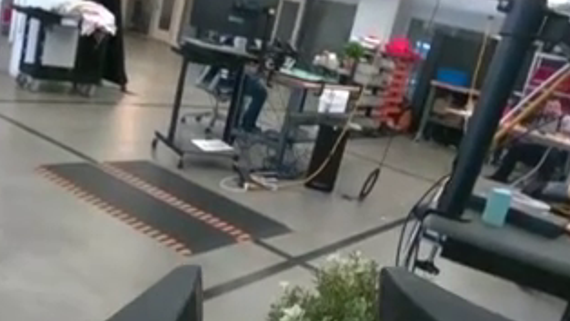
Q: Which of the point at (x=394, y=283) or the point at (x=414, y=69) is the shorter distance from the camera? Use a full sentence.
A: Between the point at (x=394, y=283) and the point at (x=414, y=69), the lens is nearest to the point at (x=394, y=283).
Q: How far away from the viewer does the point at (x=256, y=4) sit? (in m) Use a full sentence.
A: The distance between the lens and the point at (x=256, y=4) is 3.83 m.
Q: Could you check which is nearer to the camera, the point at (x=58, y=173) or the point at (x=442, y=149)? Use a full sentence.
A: The nearer to the camera, of the point at (x=58, y=173) and the point at (x=442, y=149), is the point at (x=58, y=173).
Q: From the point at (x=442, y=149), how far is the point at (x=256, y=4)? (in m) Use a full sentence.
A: The direct distance between the point at (x=442, y=149) and the point at (x=256, y=4) works out to 2.73 m.
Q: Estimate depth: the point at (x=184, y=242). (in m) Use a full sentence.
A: The distance between the lens and the point at (x=184, y=242) is 3.00 m.
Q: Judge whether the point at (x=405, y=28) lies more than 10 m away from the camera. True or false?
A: false
